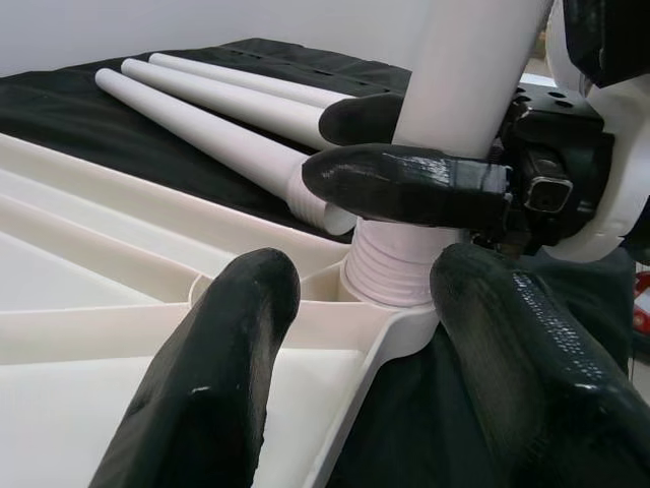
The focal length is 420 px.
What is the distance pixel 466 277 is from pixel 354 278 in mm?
114

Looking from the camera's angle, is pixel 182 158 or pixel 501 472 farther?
pixel 182 158

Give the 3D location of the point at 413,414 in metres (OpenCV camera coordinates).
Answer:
(0.041, 0.083, 0.200)

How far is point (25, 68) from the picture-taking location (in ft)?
1.746

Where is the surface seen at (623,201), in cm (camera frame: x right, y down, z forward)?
(9.5, -1.3, 13.4)

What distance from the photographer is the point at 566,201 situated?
134mm

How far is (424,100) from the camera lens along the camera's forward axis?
0.459 ft

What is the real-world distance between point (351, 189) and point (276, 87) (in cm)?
34.7

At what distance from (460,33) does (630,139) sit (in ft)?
0.211

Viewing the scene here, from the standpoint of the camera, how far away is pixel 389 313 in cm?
19.4

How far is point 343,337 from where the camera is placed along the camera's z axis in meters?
0.199

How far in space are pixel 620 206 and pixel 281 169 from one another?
0.742 ft

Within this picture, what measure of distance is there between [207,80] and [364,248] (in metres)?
0.360

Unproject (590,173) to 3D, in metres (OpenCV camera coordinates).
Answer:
(0.087, -0.023, 0.138)

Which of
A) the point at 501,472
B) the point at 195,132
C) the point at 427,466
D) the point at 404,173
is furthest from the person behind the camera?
the point at 195,132

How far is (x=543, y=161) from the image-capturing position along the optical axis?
0.136 m

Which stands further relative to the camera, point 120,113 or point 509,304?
point 120,113

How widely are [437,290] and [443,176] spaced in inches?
1.92

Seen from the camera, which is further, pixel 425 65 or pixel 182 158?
pixel 182 158

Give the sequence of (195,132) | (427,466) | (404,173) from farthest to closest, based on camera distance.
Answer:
(195,132) > (427,466) > (404,173)

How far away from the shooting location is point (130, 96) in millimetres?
467

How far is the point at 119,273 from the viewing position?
232 millimetres

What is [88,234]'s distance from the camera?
237 mm
